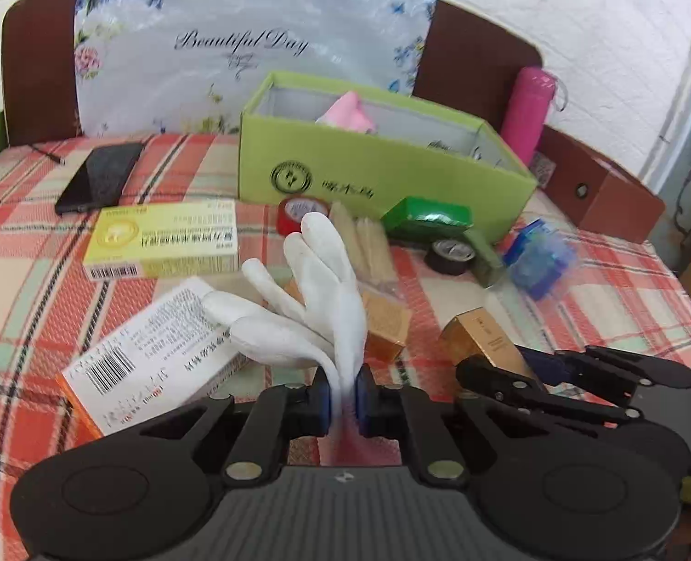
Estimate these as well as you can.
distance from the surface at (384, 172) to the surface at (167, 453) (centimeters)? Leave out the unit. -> 26.7
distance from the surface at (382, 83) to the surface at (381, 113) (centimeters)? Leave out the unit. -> 7.2
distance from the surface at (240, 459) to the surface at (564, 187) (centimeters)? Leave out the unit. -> 57.9
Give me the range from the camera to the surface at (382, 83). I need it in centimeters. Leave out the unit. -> 41.4
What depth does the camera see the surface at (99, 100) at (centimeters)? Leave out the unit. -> 33.5
